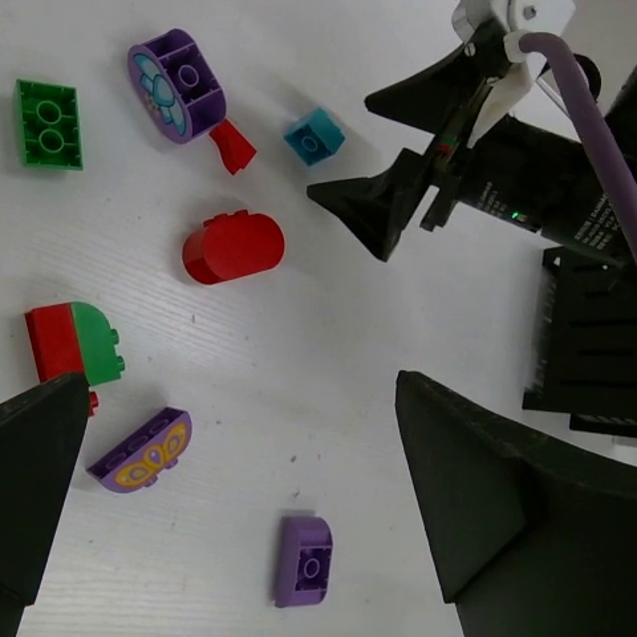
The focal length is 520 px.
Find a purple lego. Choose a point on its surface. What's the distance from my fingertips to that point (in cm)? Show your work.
Where the fingertips would meet: at (238, 382), depth ≈ 14.9 cm
Purple lego: at (177, 85), depth ≈ 31.4 cm
Forward = object depth - fingertip depth = 31.4 - 14.9 = 16.5 cm
Right of the fingertips ≈ -4.4 cm
Down from the fingertips ≈ -16.2 cm
Distance = √(forward² + right² + down²) = √(16.5² + (-4.4)² + (-16.2)²) = 23.5 cm
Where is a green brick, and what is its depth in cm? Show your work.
Position in the image: (47, 106)
Opposite edges: (44, 84), (51, 168)
Size in the image = √((51 - 44)² + (168 - 84)²) = 84 px
Actual size ≈ 4.6 cm
Distance from the camera = focal length · actual size / size in the image = 520 · 4.6 / 84 = 28.5 cm
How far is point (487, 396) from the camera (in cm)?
51.7
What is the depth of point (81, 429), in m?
0.148
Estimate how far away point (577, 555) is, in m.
0.065
